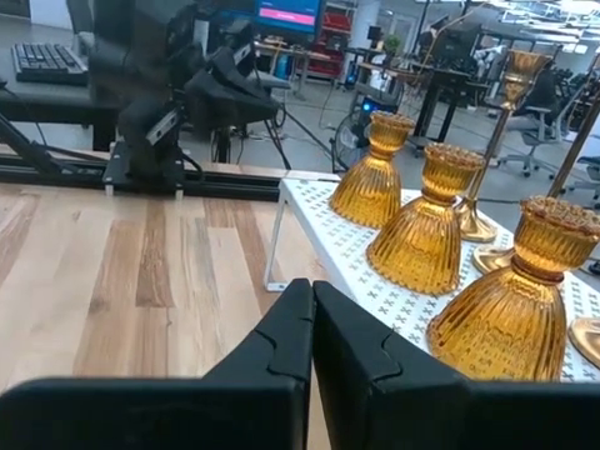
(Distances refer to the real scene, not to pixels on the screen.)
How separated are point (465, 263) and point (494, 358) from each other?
0.138 m

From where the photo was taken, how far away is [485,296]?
21.4 cm

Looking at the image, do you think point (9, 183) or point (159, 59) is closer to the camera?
point (159, 59)

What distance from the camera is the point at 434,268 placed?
276mm

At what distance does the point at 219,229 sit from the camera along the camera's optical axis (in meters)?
0.584

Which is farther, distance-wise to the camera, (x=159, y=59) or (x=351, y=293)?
(x=159, y=59)

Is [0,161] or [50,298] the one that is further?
[0,161]

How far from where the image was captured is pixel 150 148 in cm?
34.4

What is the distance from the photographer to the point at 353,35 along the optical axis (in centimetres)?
420.7

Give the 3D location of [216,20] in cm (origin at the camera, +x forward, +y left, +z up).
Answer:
(38.5, 8.0, 19.7)

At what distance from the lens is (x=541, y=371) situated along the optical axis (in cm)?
20.5

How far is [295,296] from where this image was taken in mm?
91

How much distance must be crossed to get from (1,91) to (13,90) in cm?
2.6

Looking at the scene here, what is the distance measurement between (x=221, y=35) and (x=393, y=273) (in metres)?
0.280

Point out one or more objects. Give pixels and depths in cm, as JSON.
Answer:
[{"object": "squat holders", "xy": [421, 231], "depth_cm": 28.0}]

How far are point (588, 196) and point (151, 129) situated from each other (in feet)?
15.240

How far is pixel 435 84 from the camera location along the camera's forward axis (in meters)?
4.265

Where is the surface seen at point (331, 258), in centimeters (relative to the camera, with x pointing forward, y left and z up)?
(29.5, -2.2, -2.4)
